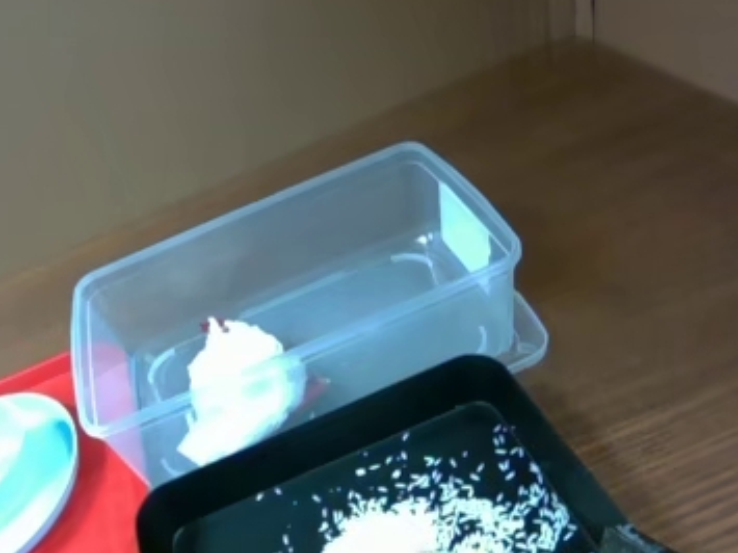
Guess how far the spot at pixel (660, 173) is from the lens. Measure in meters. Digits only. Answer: 0.647
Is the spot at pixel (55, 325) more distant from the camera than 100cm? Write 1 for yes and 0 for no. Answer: 0
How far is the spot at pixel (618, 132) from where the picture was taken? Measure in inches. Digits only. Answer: 27.8
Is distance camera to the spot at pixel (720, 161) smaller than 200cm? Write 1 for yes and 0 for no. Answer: 1
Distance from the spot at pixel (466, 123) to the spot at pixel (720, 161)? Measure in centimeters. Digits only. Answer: 25.2
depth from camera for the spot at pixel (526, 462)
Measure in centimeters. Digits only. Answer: 45.0
